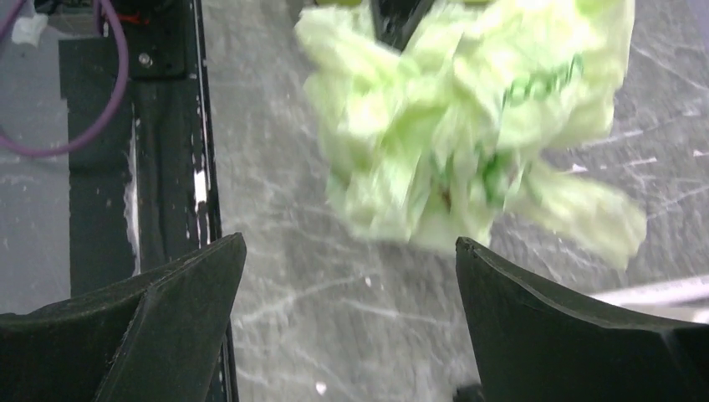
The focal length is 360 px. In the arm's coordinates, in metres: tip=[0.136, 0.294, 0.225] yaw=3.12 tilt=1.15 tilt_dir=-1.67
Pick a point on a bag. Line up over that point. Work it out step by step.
Bag: at (444, 113)
Going straight down, the gripper lands at: (316, 276)
Offset right in the picture ≈ 0.032 m
Offset up in the picture ≈ 0.046 m
Picture right, in the arm's axes = (cos(yaw), sin(yaw)) = (cos(3.12), sin(3.12)) = (-1.000, 0.022)
Picture up, in the arm's axes = (-sin(yaw), cos(yaw)) = (-0.022, -1.000)
Move = offset right · picture right + offset up · picture up = 0.032 · (-1.000, 0.022) + 0.046 · (-0.022, -1.000) = (-0.033, -0.045) m
Goal = tip + move = (0.136, 0.294) + (-0.033, -0.045) = (0.103, 0.249) m
Length of the move = √((-0.033)² + (-0.045)²) = 0.056 m
Already lined up (within 0.02 m)? 0.056 ≥ 0.02, so no
